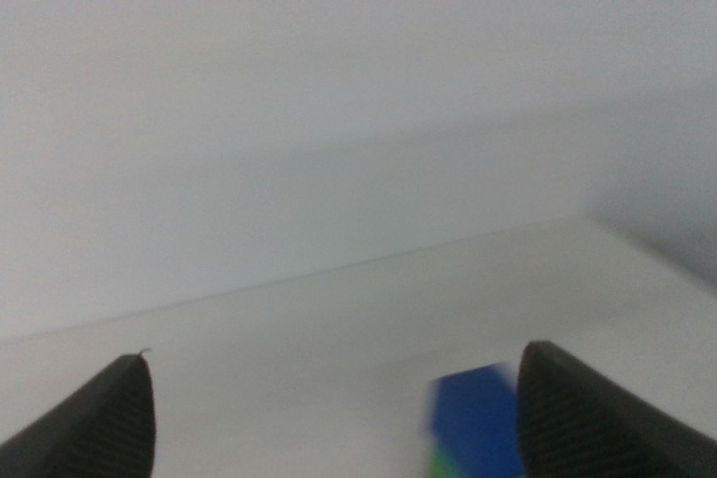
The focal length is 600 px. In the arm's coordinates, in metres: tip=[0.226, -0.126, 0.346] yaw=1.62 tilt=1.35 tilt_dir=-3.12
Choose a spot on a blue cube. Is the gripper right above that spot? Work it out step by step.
Blue cube: at (474, 417)
Spot straight below the gripper: below the picture
Error right in the picture ≈ 0.111 m
Error up in the picture ≈ 0.156 m
Picture right, in the arm's axes = (cos(yaw), sin(yaw)) = (cos(1.62), sin(1.62)) = (-0.049, 0.999)
Picture up, in the arm's axes = (-sin(yaw), cos(yaw)) = (-0.999, -0.049)
Move = error right × picture right + error up × picture up = 0.111 × (-0.049, 0.999) + 0.156 × (-0.999, -0.049) = (-0.161, 0.103) m
Goal = tip + move = (0.226, -0.126) + (-0.161, 0.103) = (0.065, -0.023) m
Distance to move = √((-0.161)² + 0.103²) = 0.191 m
Lined up (within 0.02 m)? 0.191 ≥ 0.02, so no
